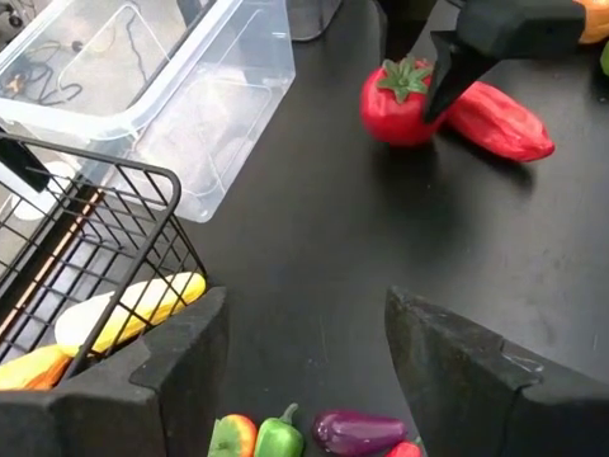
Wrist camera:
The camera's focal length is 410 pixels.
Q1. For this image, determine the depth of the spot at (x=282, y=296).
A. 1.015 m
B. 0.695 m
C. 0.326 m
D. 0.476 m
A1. C

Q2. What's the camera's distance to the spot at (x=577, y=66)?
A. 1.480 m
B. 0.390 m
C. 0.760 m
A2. B

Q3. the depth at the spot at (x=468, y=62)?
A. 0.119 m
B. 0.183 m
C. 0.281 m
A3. C

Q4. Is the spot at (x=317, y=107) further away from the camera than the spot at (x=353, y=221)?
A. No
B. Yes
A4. B

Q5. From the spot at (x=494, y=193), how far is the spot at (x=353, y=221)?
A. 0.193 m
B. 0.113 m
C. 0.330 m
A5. B

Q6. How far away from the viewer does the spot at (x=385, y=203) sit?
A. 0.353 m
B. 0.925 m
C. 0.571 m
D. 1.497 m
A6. A

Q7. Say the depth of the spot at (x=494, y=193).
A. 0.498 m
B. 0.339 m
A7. B

